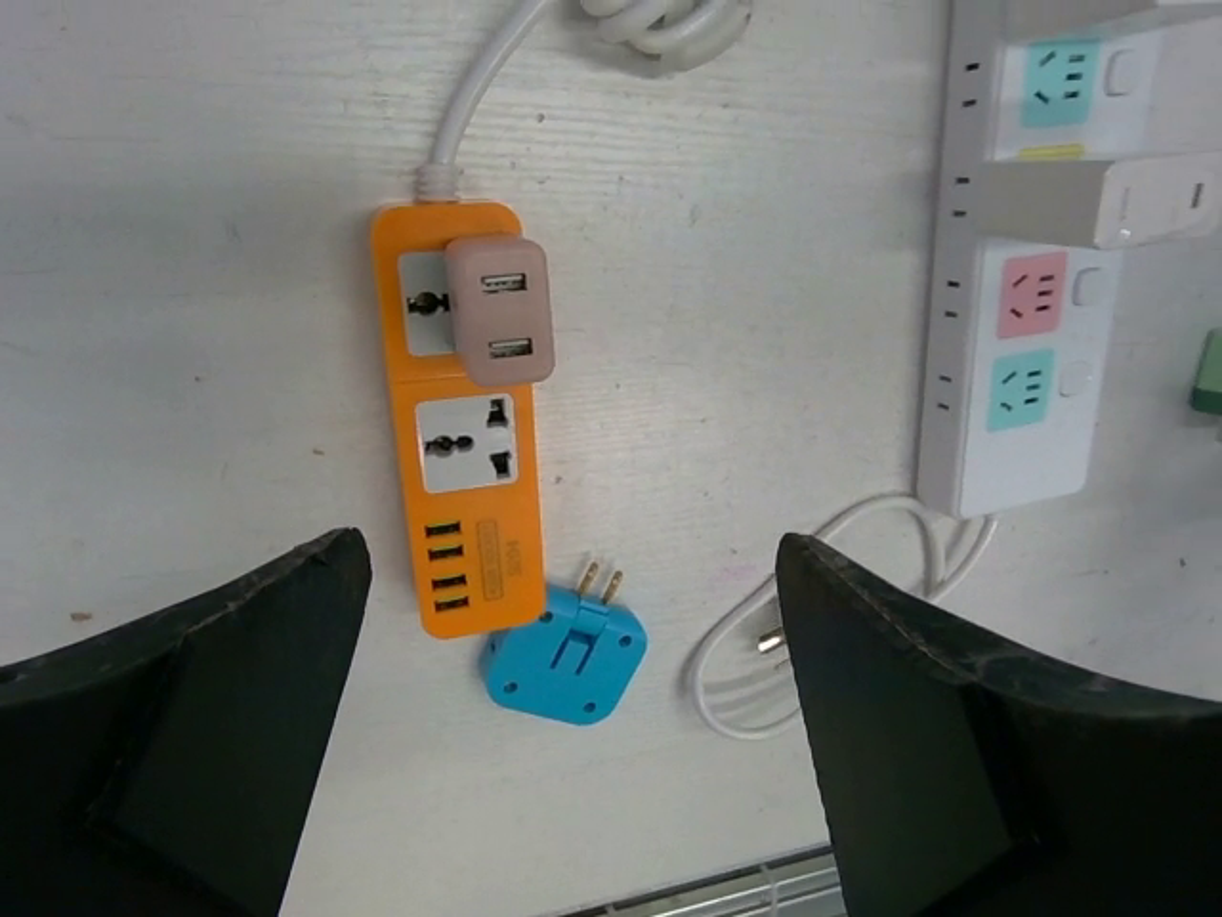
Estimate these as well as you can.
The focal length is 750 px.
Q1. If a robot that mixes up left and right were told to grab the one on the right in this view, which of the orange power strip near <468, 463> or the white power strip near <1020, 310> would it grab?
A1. The orange power strip

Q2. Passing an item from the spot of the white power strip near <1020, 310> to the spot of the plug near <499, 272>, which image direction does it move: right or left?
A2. Left

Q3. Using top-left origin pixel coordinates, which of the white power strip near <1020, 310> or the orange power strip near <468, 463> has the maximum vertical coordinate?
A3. The orange power strip

